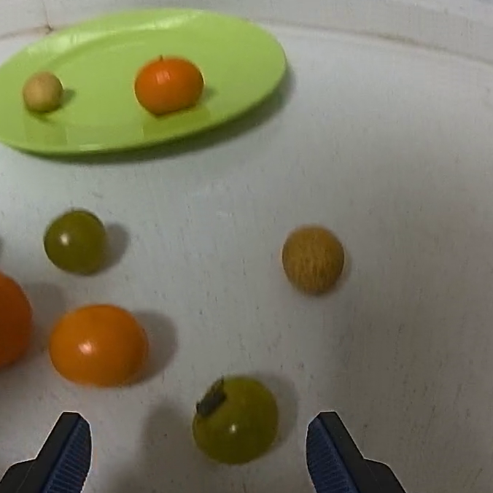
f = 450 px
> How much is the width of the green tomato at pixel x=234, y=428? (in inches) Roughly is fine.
about 1 in
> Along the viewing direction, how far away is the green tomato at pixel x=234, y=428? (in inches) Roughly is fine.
about 5 in
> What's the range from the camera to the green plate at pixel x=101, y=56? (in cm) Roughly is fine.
about 32 cm
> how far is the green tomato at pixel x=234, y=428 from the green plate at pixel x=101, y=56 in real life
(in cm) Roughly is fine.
about 31 cm
